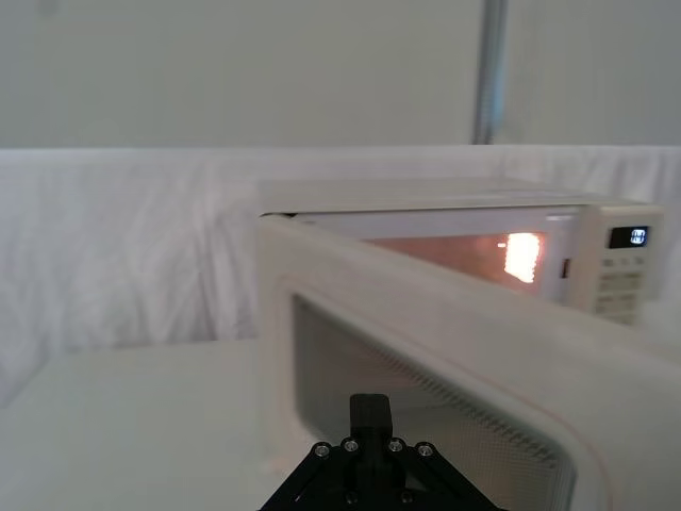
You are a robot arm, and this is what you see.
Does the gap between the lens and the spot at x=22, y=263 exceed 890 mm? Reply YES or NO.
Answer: NO
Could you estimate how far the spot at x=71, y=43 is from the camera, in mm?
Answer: 822 mm
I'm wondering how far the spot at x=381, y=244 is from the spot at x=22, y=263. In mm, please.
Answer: 605 mm
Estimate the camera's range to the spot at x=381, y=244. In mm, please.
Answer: 392 mm
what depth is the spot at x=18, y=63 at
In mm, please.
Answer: 812 mm
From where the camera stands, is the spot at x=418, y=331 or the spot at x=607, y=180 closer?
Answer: the spot at x=418, y=331
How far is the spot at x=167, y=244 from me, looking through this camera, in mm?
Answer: 696 mm
